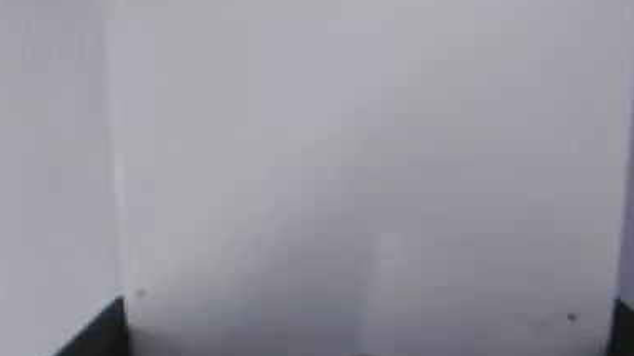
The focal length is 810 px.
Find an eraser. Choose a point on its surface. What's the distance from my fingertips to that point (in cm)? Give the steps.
Where the fingertips would meet: pixel (363, 346), depth ≈ 12.1 cm
Eraser: pixel (368, 225), depth ≈ 9.8 cm
Ahead = object depth - fingertip depth = 9.8 - 12.1 = -2.3 cm
Right of the fingertips ≈ 0.1 cm
Down from the fingertips ≈ -1.9 cm
Straight-line distance = √(ahead² + right² + down²) = √((-2.3)² + 0.1² + (-1.9)²) = 3.0 cm
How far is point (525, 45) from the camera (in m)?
0.092
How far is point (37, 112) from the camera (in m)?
0.137
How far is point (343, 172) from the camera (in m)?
0.096
